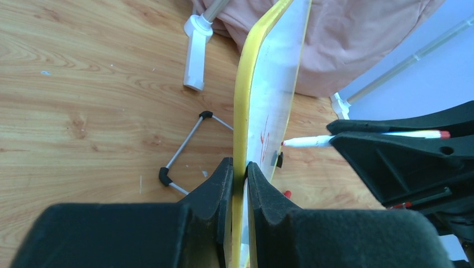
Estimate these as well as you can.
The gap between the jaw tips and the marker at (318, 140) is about 3 inches.
